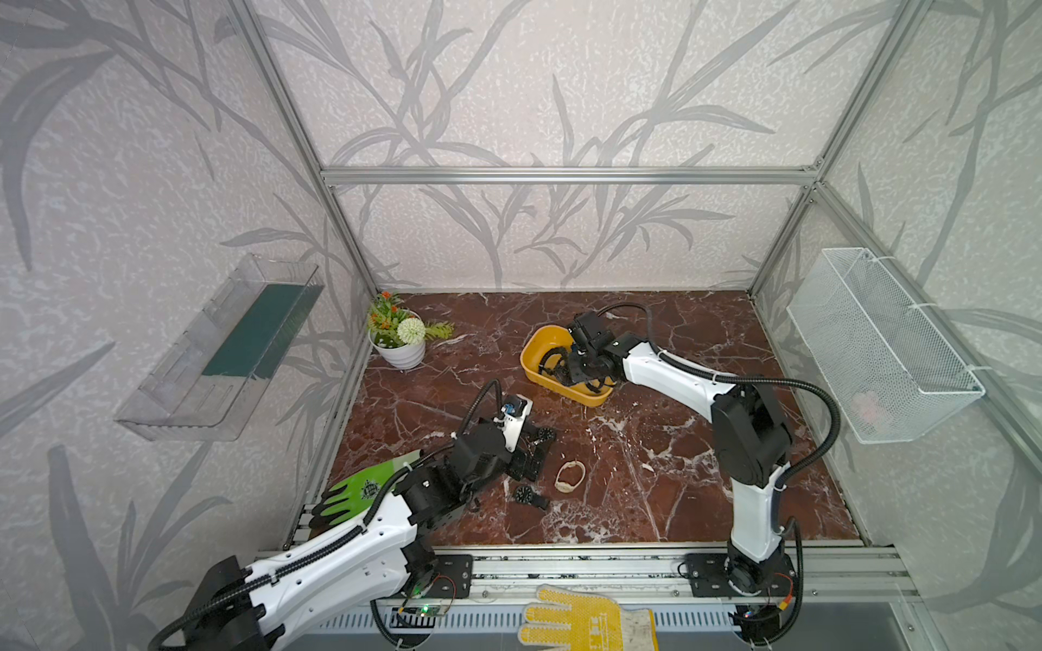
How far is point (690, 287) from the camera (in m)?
1.271
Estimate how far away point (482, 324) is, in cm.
115.2
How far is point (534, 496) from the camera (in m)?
0.839
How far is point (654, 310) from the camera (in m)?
1.195
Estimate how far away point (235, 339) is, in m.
0.704
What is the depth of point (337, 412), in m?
1.023
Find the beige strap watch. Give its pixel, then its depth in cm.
(565, 487), 83.9 cm
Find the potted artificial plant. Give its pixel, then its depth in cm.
(398, 335), 94.0 cm
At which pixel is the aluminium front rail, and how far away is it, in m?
(430, 575), 0.663 m
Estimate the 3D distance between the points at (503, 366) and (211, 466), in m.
0.607
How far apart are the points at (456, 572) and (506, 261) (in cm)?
79.2
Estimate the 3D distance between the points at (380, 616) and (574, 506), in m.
0.400
